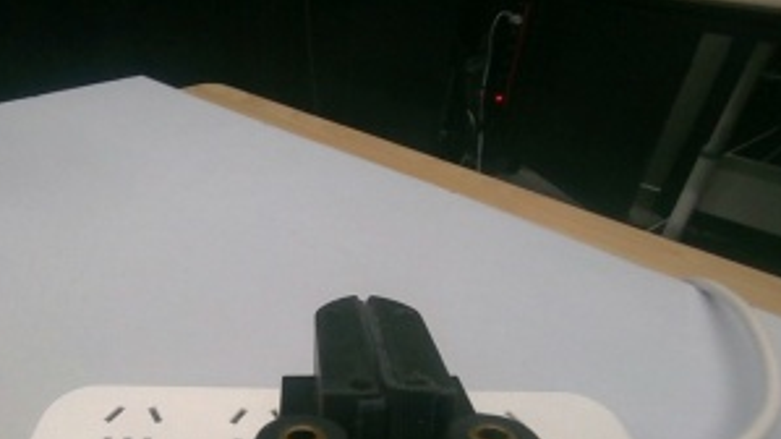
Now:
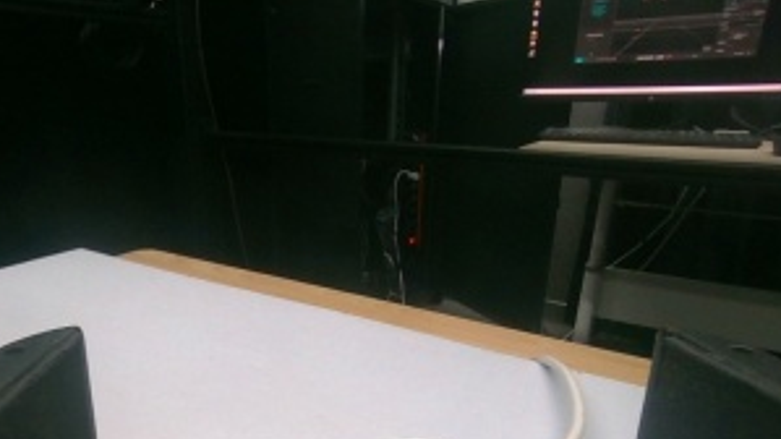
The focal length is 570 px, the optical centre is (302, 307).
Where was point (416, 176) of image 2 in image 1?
[518, 19]
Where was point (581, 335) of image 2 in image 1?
[673, 229]
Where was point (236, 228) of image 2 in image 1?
[309, 65]
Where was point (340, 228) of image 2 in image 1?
[425, 76]
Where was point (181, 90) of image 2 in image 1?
out of view
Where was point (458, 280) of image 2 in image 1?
[543, 150]
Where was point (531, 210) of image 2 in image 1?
[649, 75]
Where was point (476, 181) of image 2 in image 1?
[590, 33]
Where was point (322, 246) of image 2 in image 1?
[401, 96]
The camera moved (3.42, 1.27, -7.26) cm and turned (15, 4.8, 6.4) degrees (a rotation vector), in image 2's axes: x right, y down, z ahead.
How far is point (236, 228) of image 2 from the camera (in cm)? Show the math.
Match in image 1: (309, 65)
Lens distortion: small
Without the rotation = (309, 65) rotated by (-15, -4.8, -6.4) degrees = (245, 229)
Disparity in x = 245 - 236 = 9 px, too small to triangulate
Depth: about 168.0 cm
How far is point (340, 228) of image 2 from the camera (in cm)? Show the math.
Match in image 1: (425, 76)
Lens distortion: small
Without the rotation = (425, 76) rotated by (-15, -4.8, -6.4) degrees = (353, 229)
Disparity in x = 353 - 340 = 13 px
Pixels from centre = 353 - 302 = 51 px
Depth = (focal length * move right - pixels from centre * move ahead) / disparity = (570 * 3.42 - 51 * (-7.26)) / 13 = (1949.4 - (-370.26)) / 13 = 2319.66 / 13 = 178.4 cm
